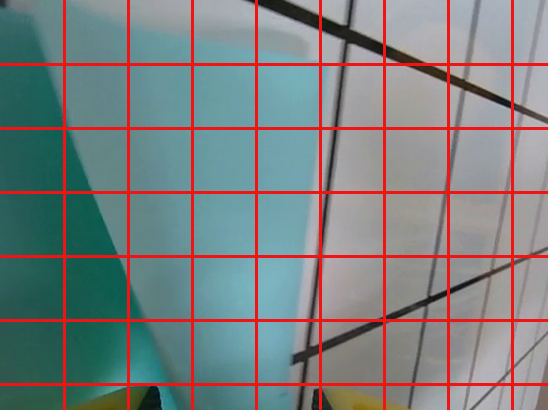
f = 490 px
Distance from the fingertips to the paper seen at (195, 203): 45 millimeters.
